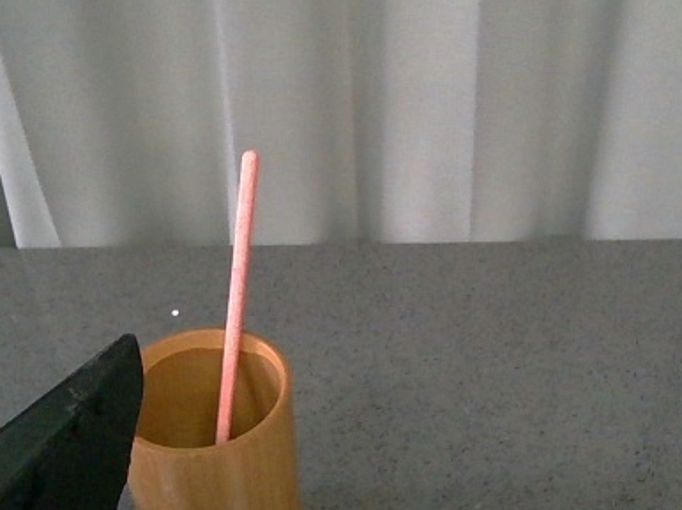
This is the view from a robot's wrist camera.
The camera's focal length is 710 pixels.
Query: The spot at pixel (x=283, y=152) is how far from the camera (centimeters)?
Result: 61.1cm.
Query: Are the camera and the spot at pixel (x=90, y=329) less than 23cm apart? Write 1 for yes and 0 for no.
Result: 0
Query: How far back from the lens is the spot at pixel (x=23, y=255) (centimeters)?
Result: 66.1cm.
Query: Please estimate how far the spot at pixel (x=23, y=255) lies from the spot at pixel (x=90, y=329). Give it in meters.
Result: 0.144m.
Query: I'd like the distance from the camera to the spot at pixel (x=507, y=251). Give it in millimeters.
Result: 642mm.
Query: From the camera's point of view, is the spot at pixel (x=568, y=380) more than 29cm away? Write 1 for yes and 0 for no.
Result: 1
